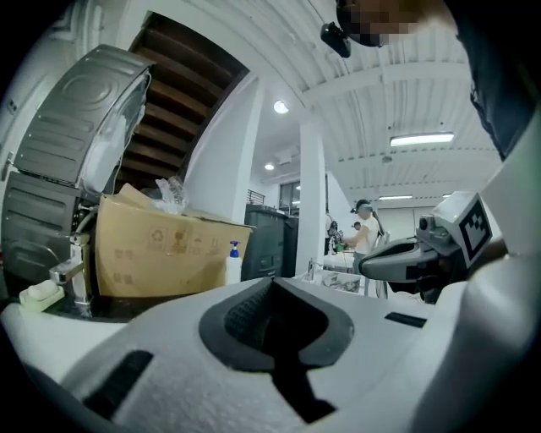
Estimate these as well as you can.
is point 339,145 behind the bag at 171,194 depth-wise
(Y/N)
Y
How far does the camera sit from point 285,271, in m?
That's 1.364 metres.
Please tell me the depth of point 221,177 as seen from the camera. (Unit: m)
I'd say 0.954 metres.
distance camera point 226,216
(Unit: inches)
30.8 inches, roughly.
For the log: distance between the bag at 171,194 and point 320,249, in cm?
Just about 131.4 centimetres.
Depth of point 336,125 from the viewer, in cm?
I'd say 182.2 centimetres.
